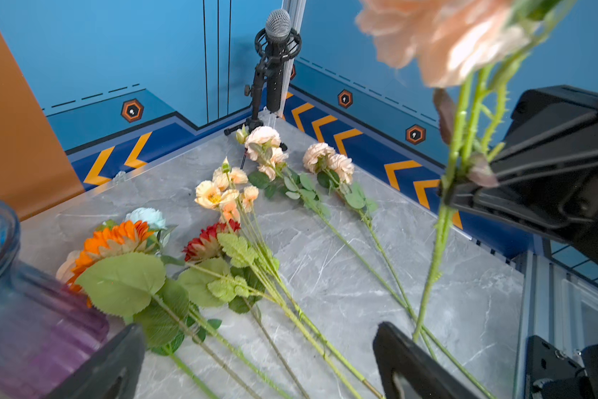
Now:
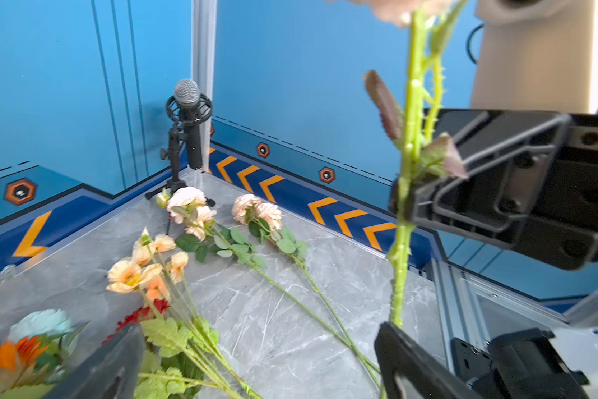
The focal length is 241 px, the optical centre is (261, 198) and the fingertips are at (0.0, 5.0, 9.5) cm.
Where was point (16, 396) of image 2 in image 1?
[136, 257]
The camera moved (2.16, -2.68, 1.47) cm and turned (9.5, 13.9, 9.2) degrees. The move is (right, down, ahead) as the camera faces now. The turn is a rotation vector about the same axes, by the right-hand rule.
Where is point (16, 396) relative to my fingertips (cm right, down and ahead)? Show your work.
In image 1: (136, 257)
Lens distortion: small, but non-square pixels can throw off triangulation
Depth ~ 20.7 cm
Right of the camera ~ -21.1 cm
Down from the camera ~ 16.0 cm
Offset = (right, down, depth) - fingertips = (-21.1, 16.0, 20.7) - (0.0, 5.0, 9.5) = (-21.1, 11.0, 11.2) cm
Between the fingers? no
